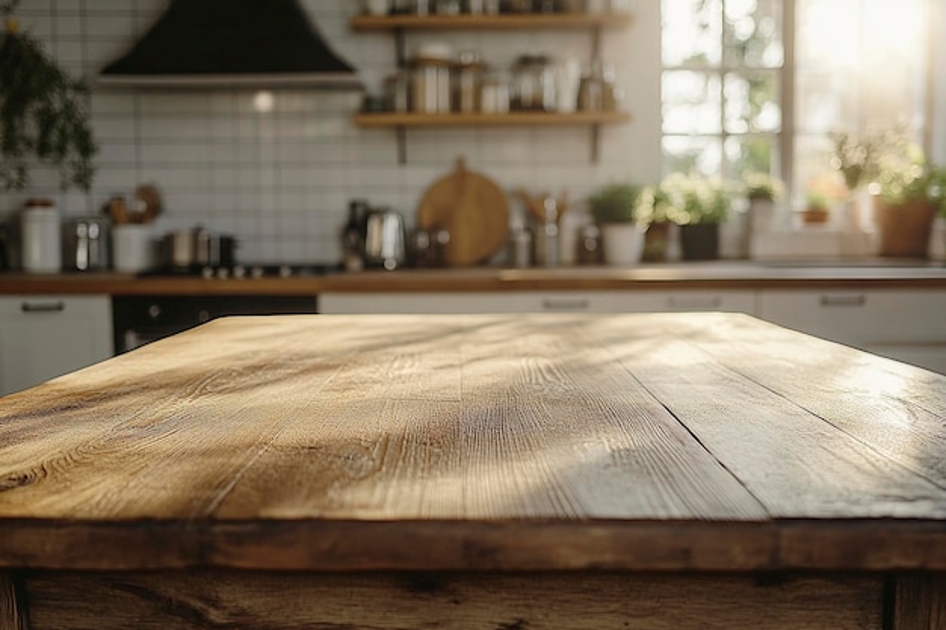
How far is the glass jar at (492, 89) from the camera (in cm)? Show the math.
Endpoints: (494, 71), (494, 113)
Actual span ≈ 15.8 cm
Apparent span = 113 − 71 = 42 px
Focal length ≈ 980 px
Depth = focal length × actual span ÷ apparent span = 980 × 15.8 ÷ 42 = 368.7 cm
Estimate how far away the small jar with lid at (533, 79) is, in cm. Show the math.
Endpoints: (533, 54), (533, 111)
Actual span ≈ 21.2 cm
Apparent span = 111 − 54 = 57 px
Depth = focal length × actual span ÷ apparent span = 980 × 21.2 ÷ 57 = 364.5 cm
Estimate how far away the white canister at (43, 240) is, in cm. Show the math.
Endpoints: (40, 198), (42, 273)
Actual span ≈ 27.8 cm
Apparent span = √((42 − 40)² + (273 − 198)²) = 75 px
Depth = focal length × actual span ÷ apparent span = 980 × 27.8 ÷ 75 = 363.3 cm
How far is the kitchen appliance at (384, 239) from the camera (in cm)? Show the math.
Endpoints: (386, 208), (386, 269)
Actual span ≈ 23.4 cm
Apparent span = 269 − 208 = 61 px
Depth = focal length × actual span ÷ apparent span = 980 × 23.4 ÷ 61 = 375.9 cm
